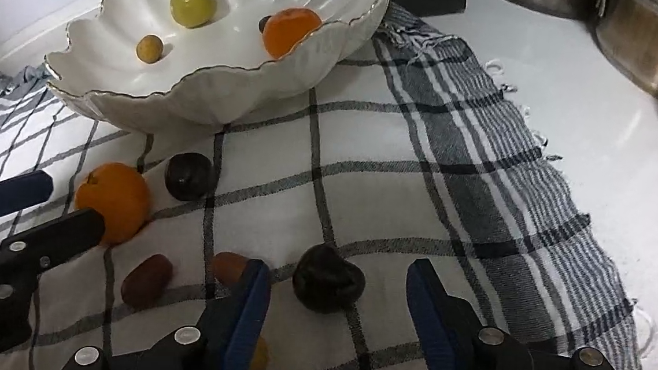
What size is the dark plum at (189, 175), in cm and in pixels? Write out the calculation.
True span ≈ 2.7 cm
Opposite edges: (189, 152), (189, 202)
Apparent span = 202 − 152 = 50 px
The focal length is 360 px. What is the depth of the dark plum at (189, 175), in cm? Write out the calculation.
Depth = focal length × true span ÷ apparent span = 360 × 2.7 ÷ 50 = 19.4 cm
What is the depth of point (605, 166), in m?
0.19
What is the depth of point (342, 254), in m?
0.17
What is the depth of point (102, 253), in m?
0.17
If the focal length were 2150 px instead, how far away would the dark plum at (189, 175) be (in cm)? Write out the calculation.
Depth = focal length × true span ÷ apparent span = 2150 × 2.7 ÷ 50 = 116.1 cm
